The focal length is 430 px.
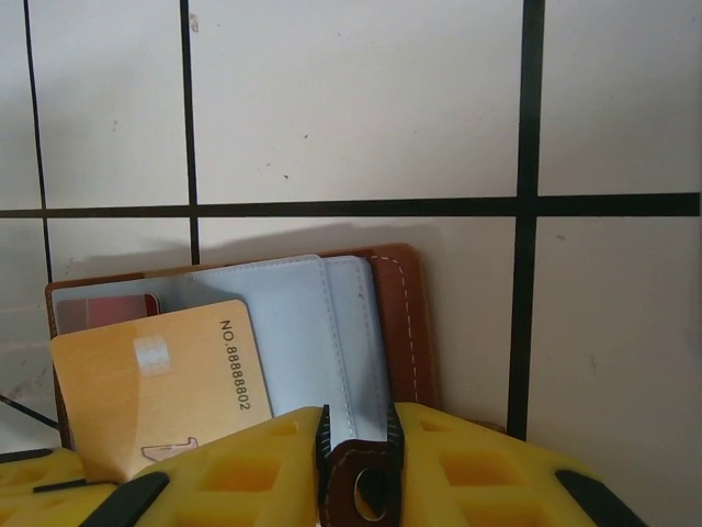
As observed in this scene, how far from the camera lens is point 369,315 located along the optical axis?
9.6 cm

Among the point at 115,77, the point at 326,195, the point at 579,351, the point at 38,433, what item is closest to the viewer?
the point at 579,351

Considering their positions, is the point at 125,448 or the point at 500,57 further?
the point at 125,448

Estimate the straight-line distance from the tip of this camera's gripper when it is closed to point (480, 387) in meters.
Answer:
0.028

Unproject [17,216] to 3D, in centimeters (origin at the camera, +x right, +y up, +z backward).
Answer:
(-15.8, 2.4, -20.3)

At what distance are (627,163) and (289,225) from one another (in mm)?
78

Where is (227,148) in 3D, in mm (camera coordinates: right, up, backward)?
(-36, 35, -126)

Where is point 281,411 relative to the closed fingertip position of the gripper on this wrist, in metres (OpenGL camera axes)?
(-0.020, -0.002, -0.018)

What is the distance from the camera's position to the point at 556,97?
0.264 feet

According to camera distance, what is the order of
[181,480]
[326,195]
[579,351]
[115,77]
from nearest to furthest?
[181,480]
[579,351]
[326,195]
[115,77]

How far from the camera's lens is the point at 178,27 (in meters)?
0.132

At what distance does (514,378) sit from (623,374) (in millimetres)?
20

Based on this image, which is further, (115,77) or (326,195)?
(115,77)

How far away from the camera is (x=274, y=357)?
0.109 metres

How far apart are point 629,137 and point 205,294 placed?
4.10 inches

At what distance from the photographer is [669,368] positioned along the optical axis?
0.248 feet

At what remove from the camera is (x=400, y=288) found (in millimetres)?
95

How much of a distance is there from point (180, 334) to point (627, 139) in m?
0.109

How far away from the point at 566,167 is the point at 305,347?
0.068 meters

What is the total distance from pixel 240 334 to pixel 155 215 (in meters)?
0.063

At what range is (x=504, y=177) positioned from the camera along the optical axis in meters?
0.087

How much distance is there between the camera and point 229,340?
0.112 m

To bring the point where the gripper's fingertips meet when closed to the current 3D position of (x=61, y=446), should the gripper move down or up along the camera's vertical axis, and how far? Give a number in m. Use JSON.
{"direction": "down", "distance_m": 0.046}

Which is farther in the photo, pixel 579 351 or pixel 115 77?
pixel 115 77

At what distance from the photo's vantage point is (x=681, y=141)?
0.235 ft

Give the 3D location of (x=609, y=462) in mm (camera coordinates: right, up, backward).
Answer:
(50, -37, -82)

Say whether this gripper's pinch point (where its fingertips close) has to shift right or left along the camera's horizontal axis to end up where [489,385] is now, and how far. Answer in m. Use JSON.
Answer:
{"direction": "right", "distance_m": 0.028}
